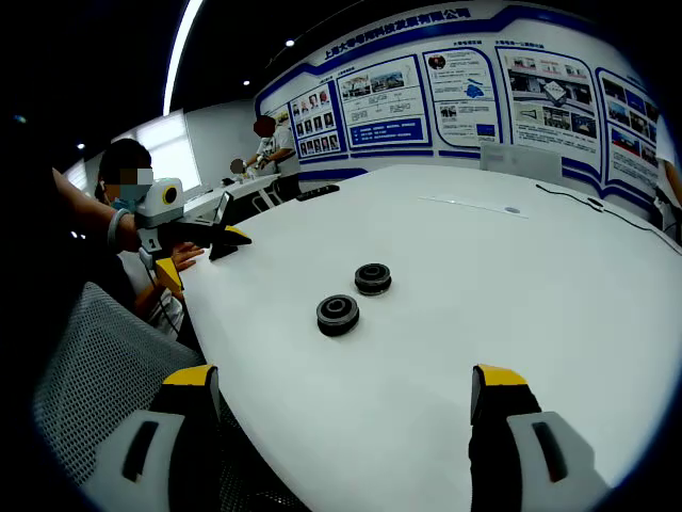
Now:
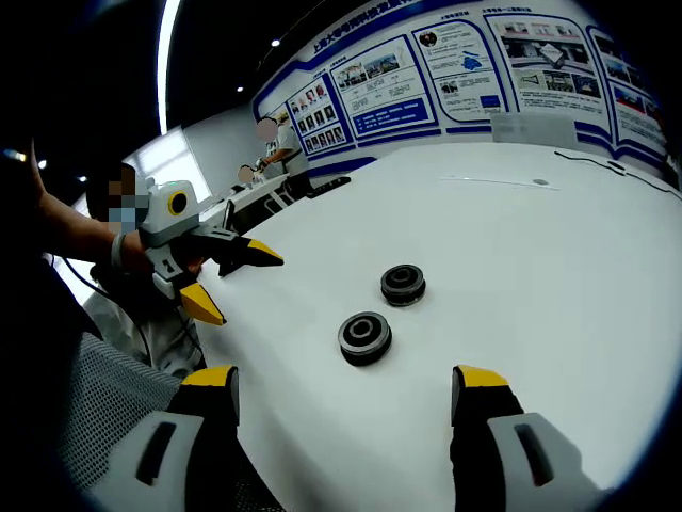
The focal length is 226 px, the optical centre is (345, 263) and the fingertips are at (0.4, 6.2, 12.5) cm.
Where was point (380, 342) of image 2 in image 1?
[349, 317]
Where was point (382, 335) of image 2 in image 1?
[351, 312]
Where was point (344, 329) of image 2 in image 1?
[322, 304]
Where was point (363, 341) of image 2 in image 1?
[336, 315]
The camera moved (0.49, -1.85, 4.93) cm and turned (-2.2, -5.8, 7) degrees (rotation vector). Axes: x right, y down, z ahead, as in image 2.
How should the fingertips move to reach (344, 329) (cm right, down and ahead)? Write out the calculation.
In image 1: (322, 304)
Lens distortion: small
With the camera's turn undone = (322, 304) rotated by (2.2, 5.8, -7) degrees = (350, 296)
Parallax in y = 296 - 329 = -33 px
Pixels from centre = 296 - 263 = 33 px
Depth = (focal length * move down - pixels from centre * move ahead) / parallax = (226 * (-1.85) - 33 * 4.93) / (-33) = (-418.1 - 162.69) / (-33) = -580.79 / (-33) = 17.6 cm
Right of the camera = (x - centre x) * depth / focal length = (344 - 345) * 17.6 / 226 = -0.1 cm
Down from the camera = (y - centre y) * depth / focal length = (329 - 263) * 17.6 / 226 = 5.1 cm
Offset = (right, down, depth) - fingertips = (-0.1, 5.1, 17.6) - (0.4, 6.2, 12.5) = (-0.5, -1.1, 5.1) cm
Is that point where the fingertips would close? no
